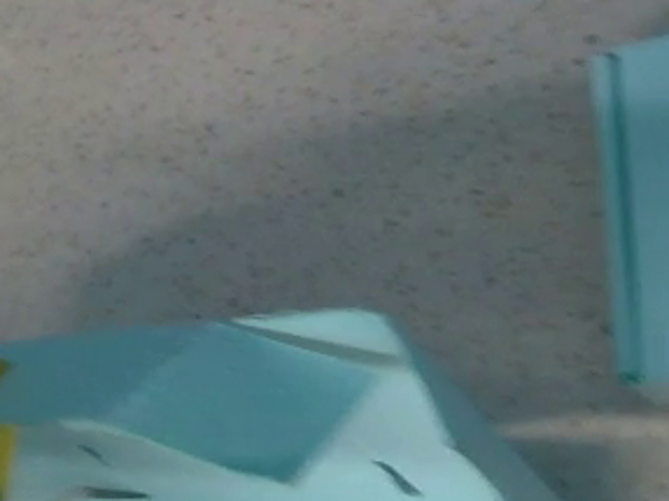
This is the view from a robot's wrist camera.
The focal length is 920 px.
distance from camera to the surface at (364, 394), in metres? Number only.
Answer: 0.180
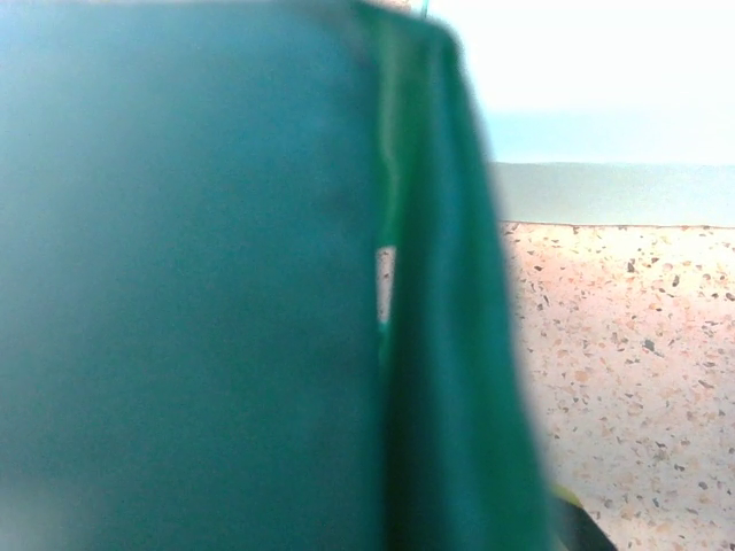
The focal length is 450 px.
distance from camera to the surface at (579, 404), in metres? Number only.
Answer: 0.162
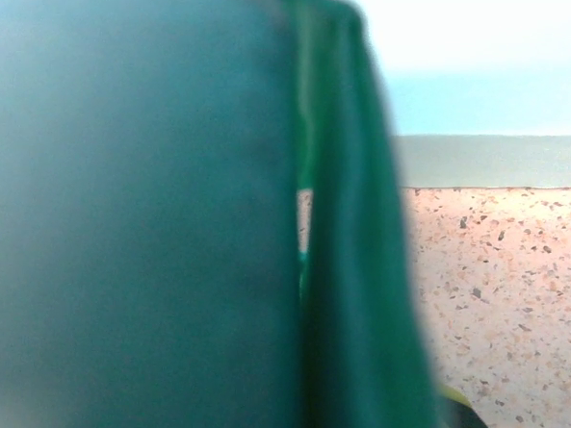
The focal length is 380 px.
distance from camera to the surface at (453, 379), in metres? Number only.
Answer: 0.146
